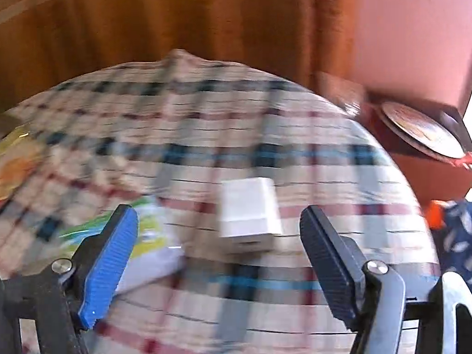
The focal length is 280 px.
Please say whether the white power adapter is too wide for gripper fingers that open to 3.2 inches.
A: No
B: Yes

A

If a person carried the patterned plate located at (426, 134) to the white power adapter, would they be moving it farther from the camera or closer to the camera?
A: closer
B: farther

A

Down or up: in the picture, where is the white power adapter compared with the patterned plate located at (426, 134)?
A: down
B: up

A

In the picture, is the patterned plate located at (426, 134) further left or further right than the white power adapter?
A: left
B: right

B

